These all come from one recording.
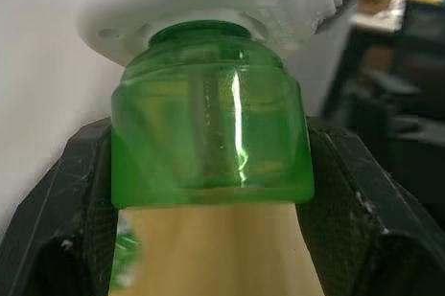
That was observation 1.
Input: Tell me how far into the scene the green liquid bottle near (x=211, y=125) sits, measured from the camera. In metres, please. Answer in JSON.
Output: {"value_m": 0.066}
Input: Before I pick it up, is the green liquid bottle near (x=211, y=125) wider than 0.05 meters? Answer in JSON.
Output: {"value": false}
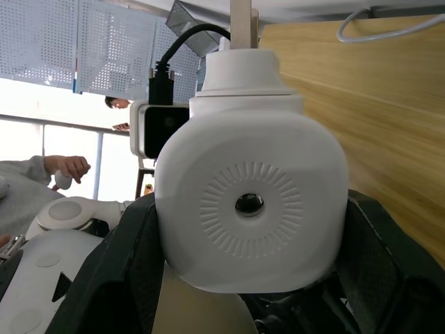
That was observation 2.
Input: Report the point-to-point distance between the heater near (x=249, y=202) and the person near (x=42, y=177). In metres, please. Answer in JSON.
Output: {"value_m": 1.086}
